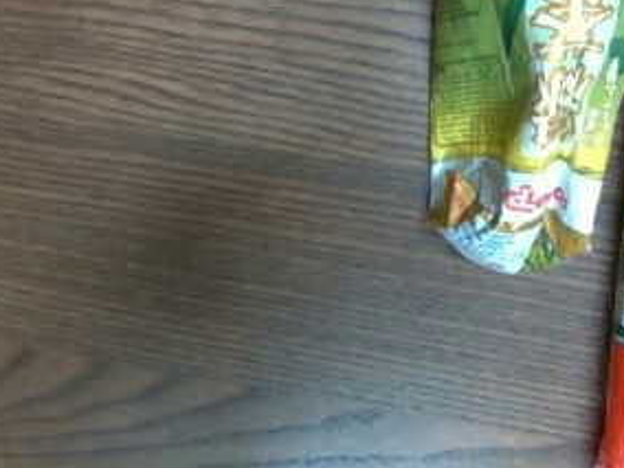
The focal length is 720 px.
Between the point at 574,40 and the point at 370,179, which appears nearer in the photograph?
the point at 574,40

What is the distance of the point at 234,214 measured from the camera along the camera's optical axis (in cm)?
26.7

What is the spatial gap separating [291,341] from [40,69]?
5.46 inches

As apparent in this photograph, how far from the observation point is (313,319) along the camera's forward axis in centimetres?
27.1

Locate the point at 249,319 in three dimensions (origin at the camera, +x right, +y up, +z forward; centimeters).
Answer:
(-2.5, -3.3, 27.3)

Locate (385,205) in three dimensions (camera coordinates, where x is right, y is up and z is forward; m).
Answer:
(0.026, 0.010, 0.262)

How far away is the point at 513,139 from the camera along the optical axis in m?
0.215

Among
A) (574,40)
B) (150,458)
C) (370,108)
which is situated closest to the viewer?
(574,40)

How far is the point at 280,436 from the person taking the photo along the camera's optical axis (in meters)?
0.280

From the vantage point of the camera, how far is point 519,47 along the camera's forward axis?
0.207 meters

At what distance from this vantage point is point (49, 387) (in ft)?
0.938

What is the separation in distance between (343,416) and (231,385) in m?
0.046

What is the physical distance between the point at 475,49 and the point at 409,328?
10.2cm

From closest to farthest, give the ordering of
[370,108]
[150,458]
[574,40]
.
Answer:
[574,40] < [370,108] < [150,458]

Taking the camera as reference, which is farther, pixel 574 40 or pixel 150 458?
pixel 150 458

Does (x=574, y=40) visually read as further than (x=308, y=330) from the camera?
No

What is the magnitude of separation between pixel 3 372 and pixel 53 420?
2.9 centimetres

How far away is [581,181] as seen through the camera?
214 millimetres

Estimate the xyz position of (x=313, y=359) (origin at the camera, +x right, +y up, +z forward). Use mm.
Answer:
(0, -49, 274)

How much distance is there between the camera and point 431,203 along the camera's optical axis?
0.843ft

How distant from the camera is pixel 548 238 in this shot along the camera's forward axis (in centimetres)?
22.4

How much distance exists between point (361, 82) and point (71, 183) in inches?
4.53
